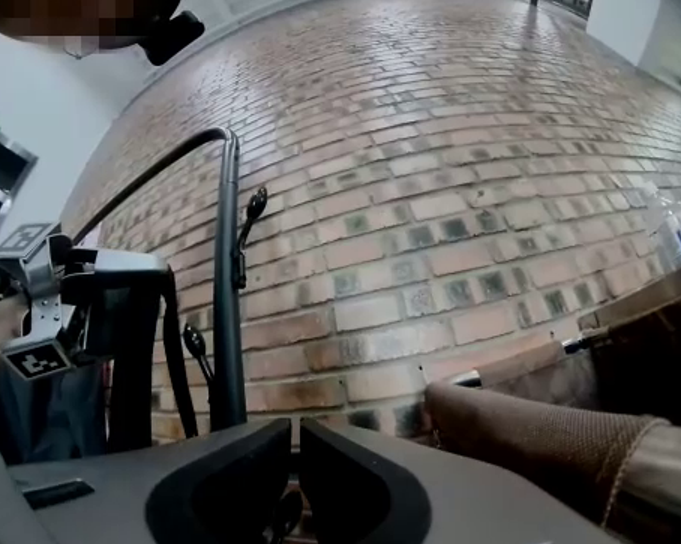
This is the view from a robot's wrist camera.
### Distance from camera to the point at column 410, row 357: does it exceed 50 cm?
nope

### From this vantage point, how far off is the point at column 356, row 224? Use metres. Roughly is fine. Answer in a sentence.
The estimated depth of the point at column 356, row 224 from the camera is 0.49 m.

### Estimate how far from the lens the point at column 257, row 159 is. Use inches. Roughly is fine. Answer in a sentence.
The point at column 257, row 159 sits 26 in from the camera.

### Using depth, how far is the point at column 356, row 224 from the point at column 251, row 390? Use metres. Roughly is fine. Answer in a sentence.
As the crow flies, the point at column 356, row 224 to the point at column 251, row 390 is 0.40 m.

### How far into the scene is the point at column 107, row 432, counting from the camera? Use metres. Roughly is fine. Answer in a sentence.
The range from the camera to the point at column 107, row 432 is 0.34 m.

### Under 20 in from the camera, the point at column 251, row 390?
yep

